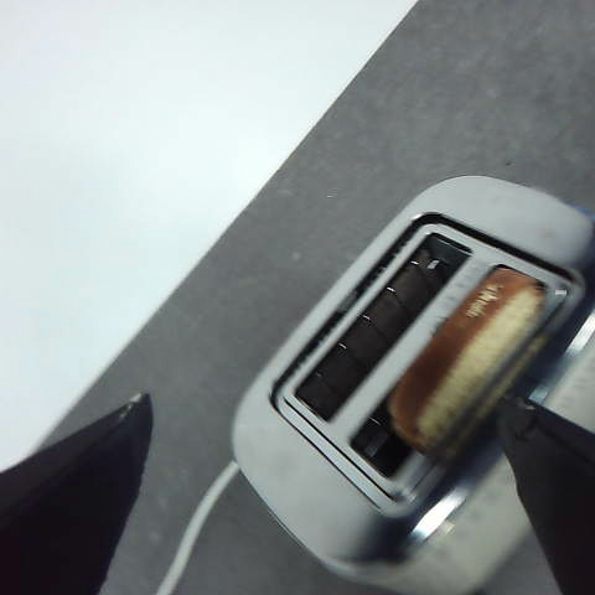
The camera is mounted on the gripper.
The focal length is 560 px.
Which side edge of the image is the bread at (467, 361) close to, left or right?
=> right
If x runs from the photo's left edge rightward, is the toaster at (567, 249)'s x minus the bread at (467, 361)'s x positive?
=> yes
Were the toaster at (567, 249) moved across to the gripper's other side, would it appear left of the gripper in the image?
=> yes
